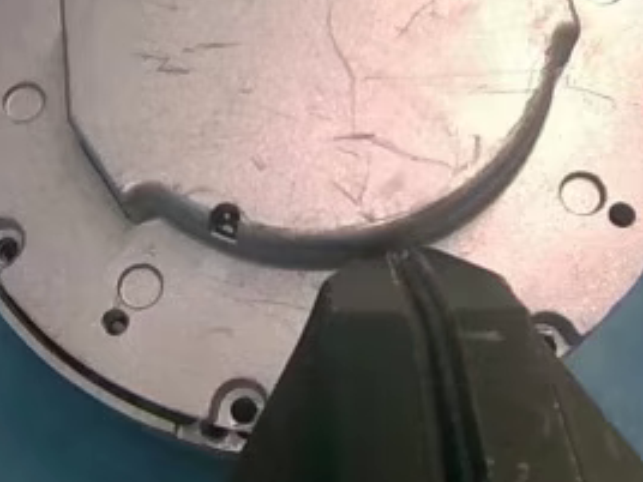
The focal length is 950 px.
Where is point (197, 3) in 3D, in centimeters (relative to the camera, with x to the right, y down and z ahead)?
(-1.5, -2.9, 11.2)

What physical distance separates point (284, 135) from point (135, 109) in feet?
0.057

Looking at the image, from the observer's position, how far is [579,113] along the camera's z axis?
0.369ft

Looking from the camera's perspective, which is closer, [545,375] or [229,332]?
[545,375]

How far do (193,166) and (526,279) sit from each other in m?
0.039

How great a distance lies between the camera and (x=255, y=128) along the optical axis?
0.106m

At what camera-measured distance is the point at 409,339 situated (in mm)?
76

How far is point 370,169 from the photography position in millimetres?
105

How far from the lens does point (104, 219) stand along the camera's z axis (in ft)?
0.350

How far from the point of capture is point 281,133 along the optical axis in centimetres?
10.6

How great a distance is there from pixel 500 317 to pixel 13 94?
67 millimetres

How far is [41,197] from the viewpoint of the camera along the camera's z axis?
0.352 feet

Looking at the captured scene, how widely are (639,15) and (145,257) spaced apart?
68 millimetres

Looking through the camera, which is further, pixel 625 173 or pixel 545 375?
pixel 625 173

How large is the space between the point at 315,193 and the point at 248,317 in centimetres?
1.5

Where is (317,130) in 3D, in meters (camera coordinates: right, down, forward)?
(0.000, -0.012, 0.107)

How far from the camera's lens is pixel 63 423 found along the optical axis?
127 millimetres

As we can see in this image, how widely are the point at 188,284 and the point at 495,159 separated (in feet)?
0.122

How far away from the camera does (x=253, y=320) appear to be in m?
0.103

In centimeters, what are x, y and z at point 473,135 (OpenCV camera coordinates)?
(1.7, -1.2, 10.7)
